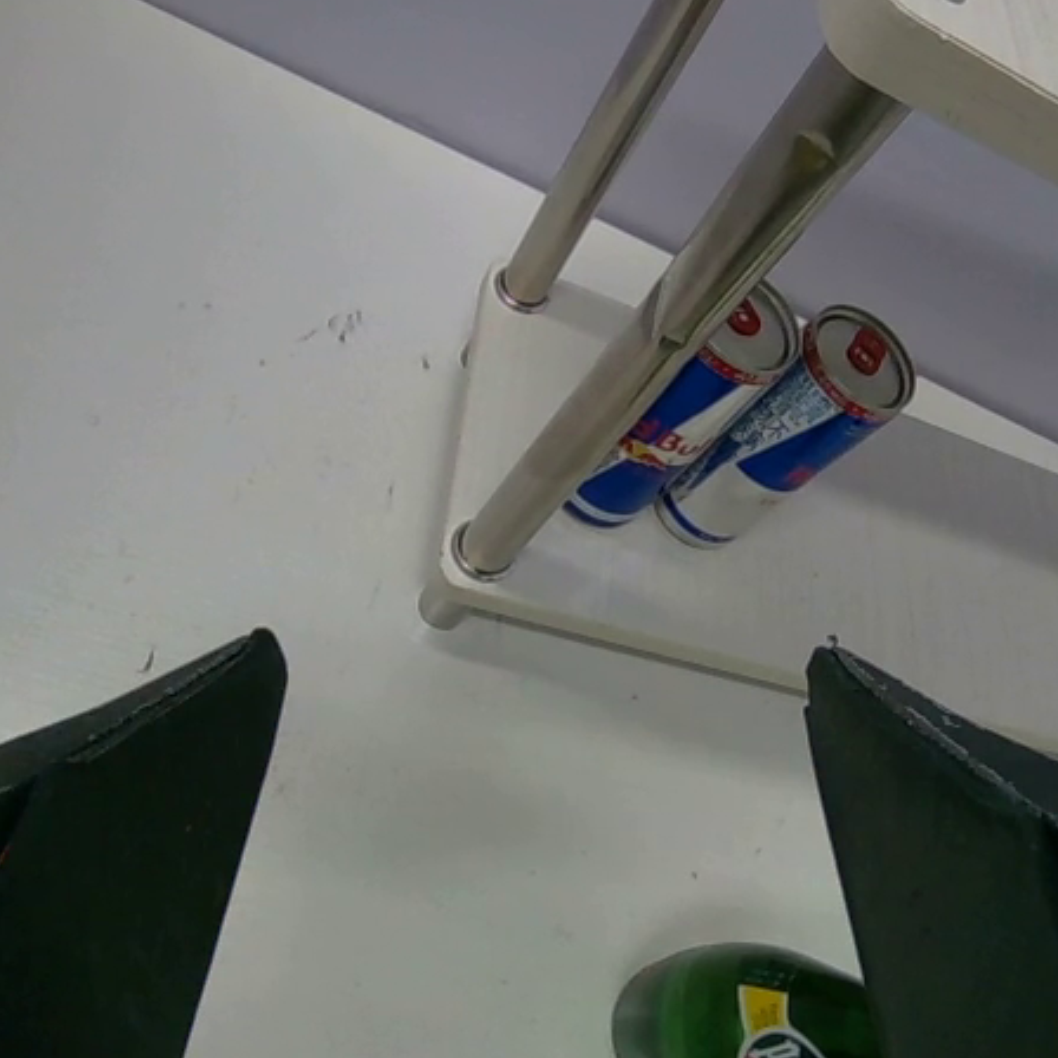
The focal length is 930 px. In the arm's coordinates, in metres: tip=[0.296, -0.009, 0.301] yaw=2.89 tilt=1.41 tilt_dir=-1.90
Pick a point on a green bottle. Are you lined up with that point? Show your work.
Green bottle: pixel (740, 1030)
Going straight down, the gripper lands at: (269, 906)
Error right in the picture ≈ 0.163 m
Error up in the picture ≈ -0.044 m
Picture right, in the arm's axes = (cos(yaw), sin(yaw)) = (cos(2.89), sin(2.89)) = (-0.969, 0.249)
Picture up, in the arm's axes = (-sin(yaw), cos(yaw)) = (-0.249, -0.969)
Move = error right × picture right + error up × picture up = 0.163 × (-0.969, 0.249) + (-0.044) × (-0.249, -0.969) = (-0.147, 0.083) m
Target = tip + move = (0.296, -0.009) + (-0.147, 0.083) = (0.149, 0.074) m
Distance to move = √((-0.147)² + 0.083²) = 0.169 m
Lined up (within 0.02 m)? 0.169 ≥ 0.02, so no
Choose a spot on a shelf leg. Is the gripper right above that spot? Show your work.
Shelf leg: pixel (830, 123)
Going straight down, the gripper lands at: (269, 906)
Error right in the picture ≈ 0.056 m
Error up in the picture ≈ 0.134 m
Picture right, in the arm's axes = (cos(yaw), sin(yaw)) = (cos(2.89), sin(2.89)) = (-0.969, 0.249)
Picture up, in the arm's axes = (-sin(yaw), cos(yaw)) = (-0.249, -0.969)
Move = error right × picture right + error up × picture up = 0.056 × (-0.969, 0.249) + 0.134 × (-0.249, -0.969) = (-0.088, -0.116) m
Target = tip + move = (0.296, -0.009) + (-0.088, -0.116) = (0.208, -0.125) m
Distance to move = √((-0.088)² + (-0.116)²) = 0.146 m
Lined up (within 0.02 m)? 0.146 ≥ 0.02, so no
